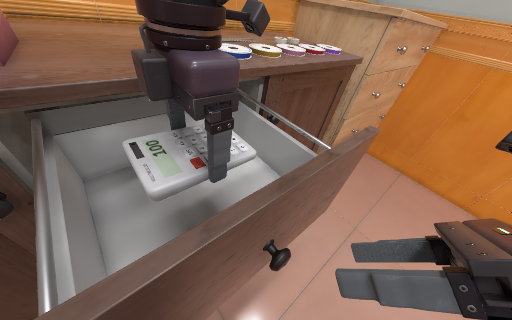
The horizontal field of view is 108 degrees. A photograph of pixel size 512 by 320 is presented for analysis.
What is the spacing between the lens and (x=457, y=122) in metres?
1.19

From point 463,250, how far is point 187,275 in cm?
19.2

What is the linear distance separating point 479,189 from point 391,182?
471 mm

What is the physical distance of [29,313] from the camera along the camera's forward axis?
407 millimetres

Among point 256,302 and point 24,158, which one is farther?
point 256,302

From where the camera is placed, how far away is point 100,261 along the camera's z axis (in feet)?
0.89

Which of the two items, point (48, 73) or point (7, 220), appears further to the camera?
point (7, 220)

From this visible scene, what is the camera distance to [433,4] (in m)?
1.10

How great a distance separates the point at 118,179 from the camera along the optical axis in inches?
15.81

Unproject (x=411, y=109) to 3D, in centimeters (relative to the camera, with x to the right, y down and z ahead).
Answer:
(111.6, -36.2, 134.0)

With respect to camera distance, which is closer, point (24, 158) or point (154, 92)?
point (154, 92)

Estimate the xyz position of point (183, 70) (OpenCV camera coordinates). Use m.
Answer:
(-0.055, -0.068, 0.141)

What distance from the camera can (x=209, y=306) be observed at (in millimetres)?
242

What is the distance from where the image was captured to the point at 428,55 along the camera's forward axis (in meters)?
1.18

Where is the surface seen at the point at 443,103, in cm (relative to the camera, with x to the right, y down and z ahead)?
(121.2, -36.5, 120.7)

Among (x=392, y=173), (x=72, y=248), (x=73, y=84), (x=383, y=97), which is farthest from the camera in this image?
(x=392, y=173)

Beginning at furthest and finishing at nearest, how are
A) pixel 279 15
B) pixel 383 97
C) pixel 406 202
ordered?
1. pixel 406 202
2. pixel 383 97
3. pixel 279 15

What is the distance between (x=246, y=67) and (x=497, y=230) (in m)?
0.40

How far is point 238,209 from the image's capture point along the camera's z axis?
0.508 ft

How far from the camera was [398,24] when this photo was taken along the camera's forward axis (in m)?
0.67

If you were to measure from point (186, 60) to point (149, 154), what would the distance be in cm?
13.1

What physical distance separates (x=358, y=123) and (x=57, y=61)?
1.19 m

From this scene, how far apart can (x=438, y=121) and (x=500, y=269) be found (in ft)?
5.30
